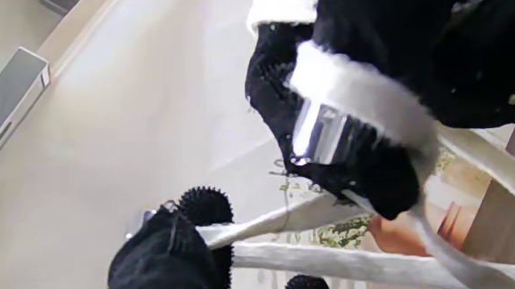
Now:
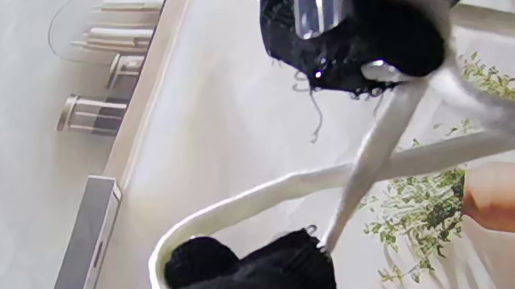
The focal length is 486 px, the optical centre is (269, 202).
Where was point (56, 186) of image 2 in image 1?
out of view
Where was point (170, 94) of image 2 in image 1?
out of view
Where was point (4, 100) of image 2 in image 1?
out of view
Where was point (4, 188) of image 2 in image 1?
out of view
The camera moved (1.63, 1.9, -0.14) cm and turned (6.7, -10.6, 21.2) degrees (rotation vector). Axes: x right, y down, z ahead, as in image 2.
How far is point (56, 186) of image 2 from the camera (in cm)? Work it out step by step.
Match in image 1: out of view, so can't triangulate
Depth ≈ 65.7 cm
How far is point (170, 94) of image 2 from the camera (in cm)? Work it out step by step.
Match in image 1: out of view, so can't triangulate
Depth ≈ 65.9 cm
